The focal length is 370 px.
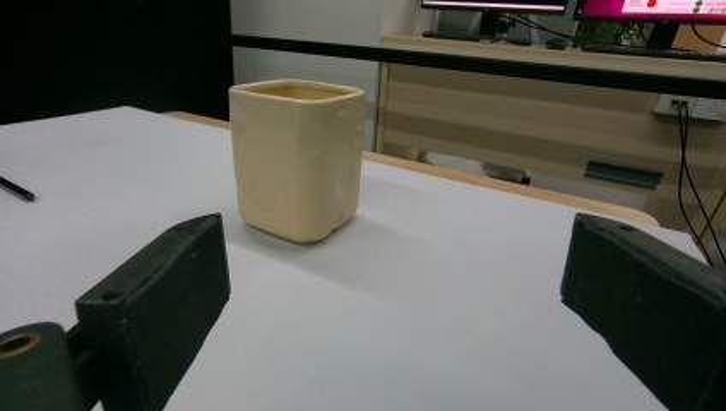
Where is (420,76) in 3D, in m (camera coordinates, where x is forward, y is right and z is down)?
(1.418, 0.222, -0.492)

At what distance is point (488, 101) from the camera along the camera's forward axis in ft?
4.387

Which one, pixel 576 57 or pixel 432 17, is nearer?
pixel 576 57

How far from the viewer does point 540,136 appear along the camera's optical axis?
1.300 meters

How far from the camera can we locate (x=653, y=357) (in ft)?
0.230

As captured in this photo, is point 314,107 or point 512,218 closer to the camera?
point 314,107

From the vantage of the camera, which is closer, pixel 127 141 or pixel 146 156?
pixel 146 156

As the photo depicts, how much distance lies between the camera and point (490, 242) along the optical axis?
30.6cm

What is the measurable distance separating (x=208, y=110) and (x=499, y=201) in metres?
1.424

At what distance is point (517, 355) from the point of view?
0.197 meters

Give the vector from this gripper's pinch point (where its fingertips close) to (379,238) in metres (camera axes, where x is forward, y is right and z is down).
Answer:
(0.189, 0.005, 0.021)

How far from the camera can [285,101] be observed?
0.766ft

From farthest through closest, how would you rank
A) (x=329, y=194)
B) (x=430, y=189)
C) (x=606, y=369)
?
(x=430, y=189), (x=329, y=194), (x=606, y=369)

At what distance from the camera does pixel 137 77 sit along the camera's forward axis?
1240mm

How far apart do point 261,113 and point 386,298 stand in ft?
0.475

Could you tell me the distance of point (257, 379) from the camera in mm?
176

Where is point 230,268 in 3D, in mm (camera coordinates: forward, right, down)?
(253, -90, 43)

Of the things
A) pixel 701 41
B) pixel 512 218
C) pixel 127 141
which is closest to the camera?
pixel 512 218

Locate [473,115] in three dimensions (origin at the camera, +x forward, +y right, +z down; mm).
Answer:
(1384, 414, -333)

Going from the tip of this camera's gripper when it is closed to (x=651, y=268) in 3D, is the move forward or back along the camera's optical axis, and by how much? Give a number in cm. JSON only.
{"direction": "back", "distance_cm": 4.2}

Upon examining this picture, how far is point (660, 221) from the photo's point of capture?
122.2 centimetres

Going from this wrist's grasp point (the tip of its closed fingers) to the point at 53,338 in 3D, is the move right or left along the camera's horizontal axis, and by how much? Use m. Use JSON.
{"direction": "left", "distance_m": 0.054}

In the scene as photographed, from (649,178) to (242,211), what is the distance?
136.3 centimetres

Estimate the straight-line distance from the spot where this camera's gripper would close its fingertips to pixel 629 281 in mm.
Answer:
60

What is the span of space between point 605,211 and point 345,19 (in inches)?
49.06

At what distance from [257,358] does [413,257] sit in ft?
0.441

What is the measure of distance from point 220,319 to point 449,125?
135.4 cm
